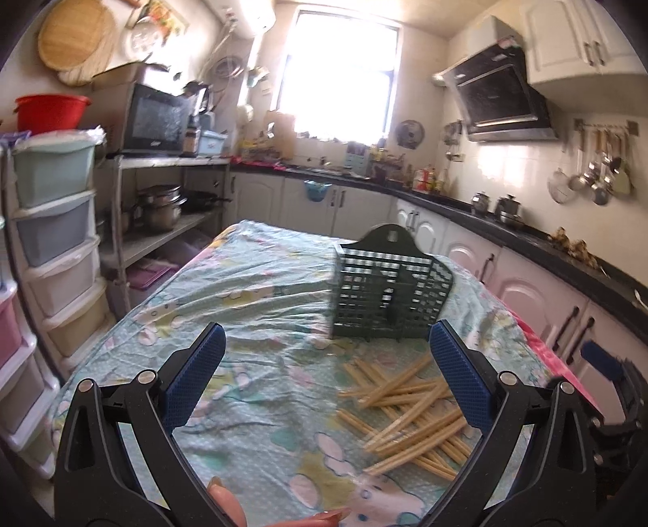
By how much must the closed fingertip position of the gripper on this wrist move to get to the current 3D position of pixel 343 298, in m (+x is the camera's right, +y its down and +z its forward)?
(0.027, 0.018, 0.200)

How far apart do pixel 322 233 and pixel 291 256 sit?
1.29 metres

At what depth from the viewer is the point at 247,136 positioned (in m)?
2.06

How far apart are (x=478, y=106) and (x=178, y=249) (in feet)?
6.98

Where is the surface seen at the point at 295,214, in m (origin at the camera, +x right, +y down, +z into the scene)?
(-0.212, -0.326, 1.831)

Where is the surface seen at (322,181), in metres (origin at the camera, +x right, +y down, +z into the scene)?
(-0.005, -0.554, 1.749)

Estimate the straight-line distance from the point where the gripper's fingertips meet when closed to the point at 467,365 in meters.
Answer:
0.08

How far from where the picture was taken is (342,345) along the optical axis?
1.095ft

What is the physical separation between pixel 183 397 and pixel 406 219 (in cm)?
162.1

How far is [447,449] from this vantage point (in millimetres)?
177

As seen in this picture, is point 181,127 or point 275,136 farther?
point 275,136

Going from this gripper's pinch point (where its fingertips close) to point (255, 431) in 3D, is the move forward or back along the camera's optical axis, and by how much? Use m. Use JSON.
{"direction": "forward", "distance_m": 0.057}

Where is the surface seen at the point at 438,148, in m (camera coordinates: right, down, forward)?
(1.145, -1.097, 2.146)

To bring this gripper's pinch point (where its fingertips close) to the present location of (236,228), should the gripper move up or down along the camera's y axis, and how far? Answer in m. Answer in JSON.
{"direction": "up", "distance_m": 0.128}

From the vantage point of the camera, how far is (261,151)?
199.1 centimetres

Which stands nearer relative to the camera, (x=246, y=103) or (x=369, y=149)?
(x=246, y=103)

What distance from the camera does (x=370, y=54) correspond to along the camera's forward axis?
6.343 ft

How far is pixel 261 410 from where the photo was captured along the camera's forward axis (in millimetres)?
214

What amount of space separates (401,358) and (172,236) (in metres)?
1.13

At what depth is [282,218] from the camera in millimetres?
1837

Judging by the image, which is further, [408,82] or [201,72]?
[408,82]

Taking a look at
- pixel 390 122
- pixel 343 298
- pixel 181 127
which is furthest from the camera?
pixel 390 122

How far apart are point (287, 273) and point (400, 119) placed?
88.37 inches

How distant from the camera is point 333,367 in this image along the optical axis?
0.29 metres

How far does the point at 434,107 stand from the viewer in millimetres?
2026

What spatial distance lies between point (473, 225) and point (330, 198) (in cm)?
114.1

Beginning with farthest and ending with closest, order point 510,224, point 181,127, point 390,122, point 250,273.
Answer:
point 390,122 > point 510,224 > point 181,127 > point 250,273
